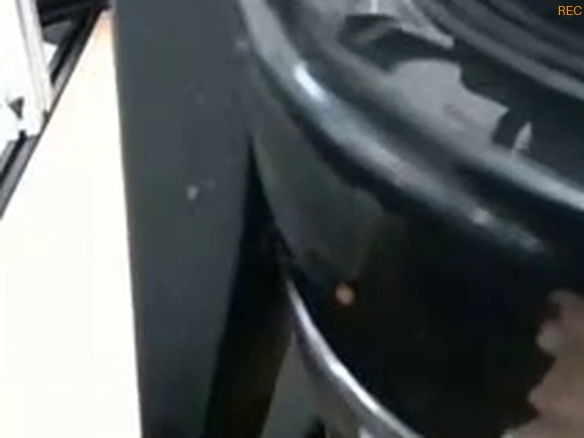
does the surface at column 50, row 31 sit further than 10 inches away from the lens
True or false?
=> true
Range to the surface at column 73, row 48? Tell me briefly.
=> Looks like 21.1 inches.
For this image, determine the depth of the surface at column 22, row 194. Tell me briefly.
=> Looks like 17.7 inches.
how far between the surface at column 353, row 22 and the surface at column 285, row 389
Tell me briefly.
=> Roughly 1.6 inches.
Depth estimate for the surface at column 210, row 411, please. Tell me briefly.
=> 2.6 inches, roughly.
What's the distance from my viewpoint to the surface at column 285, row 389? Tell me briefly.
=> 3.0 inches or so.
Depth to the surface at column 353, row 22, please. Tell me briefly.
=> The camera is 1.7 inches from the surface at column 353, row 22.
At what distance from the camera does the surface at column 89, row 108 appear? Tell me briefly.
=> The depth is 18.9 inches.
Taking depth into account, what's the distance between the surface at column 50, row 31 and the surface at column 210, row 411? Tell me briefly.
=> That's roughly 20.3 inches.
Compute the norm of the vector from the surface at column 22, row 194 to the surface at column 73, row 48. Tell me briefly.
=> It comes to 4.8 inches.
